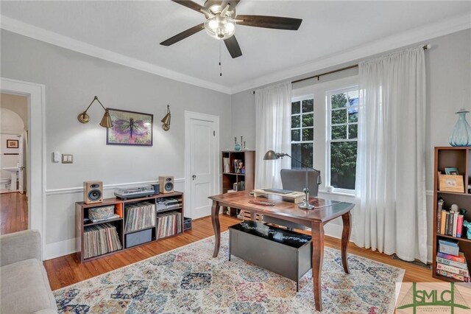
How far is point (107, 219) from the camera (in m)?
2.744
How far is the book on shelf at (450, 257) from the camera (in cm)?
215.2
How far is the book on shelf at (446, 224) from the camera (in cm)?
218.6
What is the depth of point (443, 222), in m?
2.197
